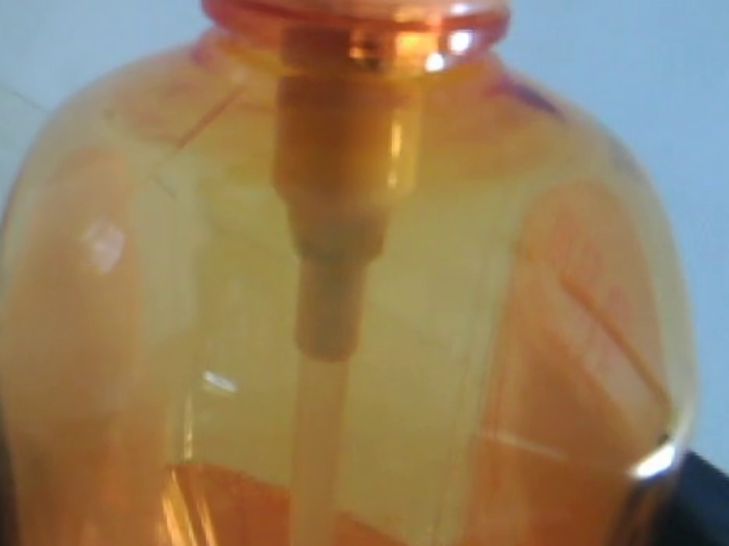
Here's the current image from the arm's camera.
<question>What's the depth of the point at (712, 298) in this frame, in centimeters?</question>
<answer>45.5 cm</answer>
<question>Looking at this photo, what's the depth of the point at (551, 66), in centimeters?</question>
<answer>40.4 cm</answer>
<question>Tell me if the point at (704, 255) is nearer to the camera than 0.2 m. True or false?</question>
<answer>False</answer>
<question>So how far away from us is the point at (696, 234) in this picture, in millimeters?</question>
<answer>439 mm</answer>
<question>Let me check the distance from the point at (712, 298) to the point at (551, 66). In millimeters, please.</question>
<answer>165 mm</answer>
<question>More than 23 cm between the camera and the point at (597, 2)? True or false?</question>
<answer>True</answer>
